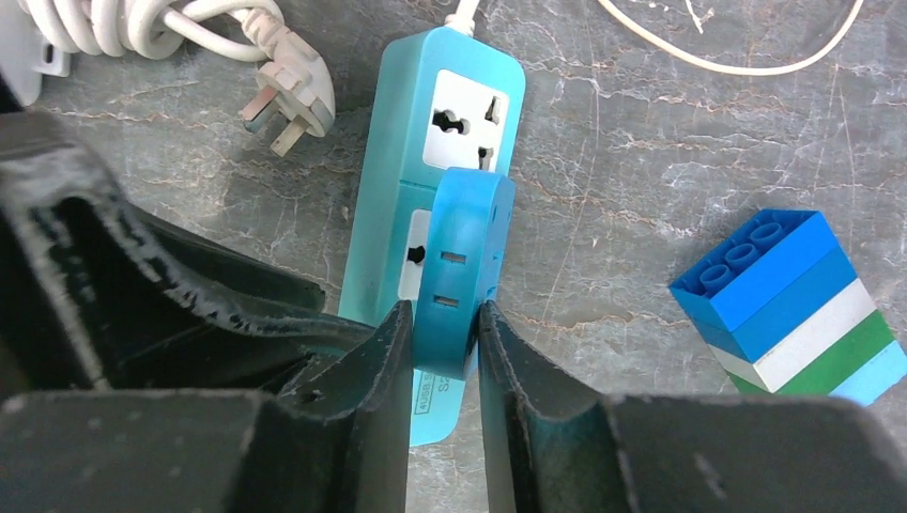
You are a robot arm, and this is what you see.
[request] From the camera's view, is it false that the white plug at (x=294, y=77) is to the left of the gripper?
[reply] No
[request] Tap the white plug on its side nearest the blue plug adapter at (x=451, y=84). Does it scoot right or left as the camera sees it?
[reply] Left
